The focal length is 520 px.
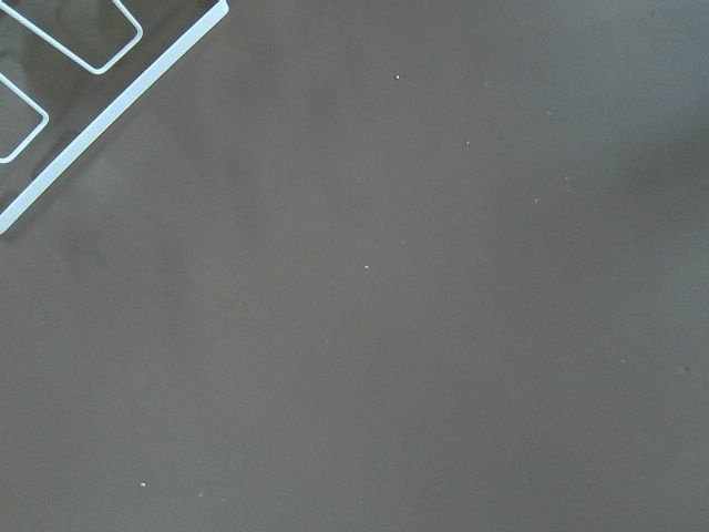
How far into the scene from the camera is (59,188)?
358 mm

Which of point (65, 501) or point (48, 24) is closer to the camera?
point (65, 501)

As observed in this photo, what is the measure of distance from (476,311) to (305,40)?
0.223 metres

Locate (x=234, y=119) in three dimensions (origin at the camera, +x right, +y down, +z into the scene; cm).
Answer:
(-8.4, -10.4, 35.8)

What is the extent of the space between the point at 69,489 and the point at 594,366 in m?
0.355

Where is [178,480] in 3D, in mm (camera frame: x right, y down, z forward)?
(-115, 139, 338)

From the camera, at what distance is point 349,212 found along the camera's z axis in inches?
13.79

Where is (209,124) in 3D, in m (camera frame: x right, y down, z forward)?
(-0.101, -0.100, 0.359)

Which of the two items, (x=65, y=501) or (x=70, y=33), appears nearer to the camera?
(x=65, y=501)

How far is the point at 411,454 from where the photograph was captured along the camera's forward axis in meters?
0.335

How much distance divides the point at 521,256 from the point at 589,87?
0.417 feet

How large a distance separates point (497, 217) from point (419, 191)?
5.6 cm

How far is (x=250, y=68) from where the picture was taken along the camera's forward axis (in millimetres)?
361

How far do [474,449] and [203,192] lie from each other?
25.0cm

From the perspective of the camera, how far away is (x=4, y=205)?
35.7 centimetres

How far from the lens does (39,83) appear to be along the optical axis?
0.365m

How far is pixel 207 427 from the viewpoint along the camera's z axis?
0.340m

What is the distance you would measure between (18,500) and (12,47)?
1.034ft

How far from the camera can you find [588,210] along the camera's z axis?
1.133 ft

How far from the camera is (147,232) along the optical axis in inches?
13.91

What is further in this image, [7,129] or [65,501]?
[7,129]
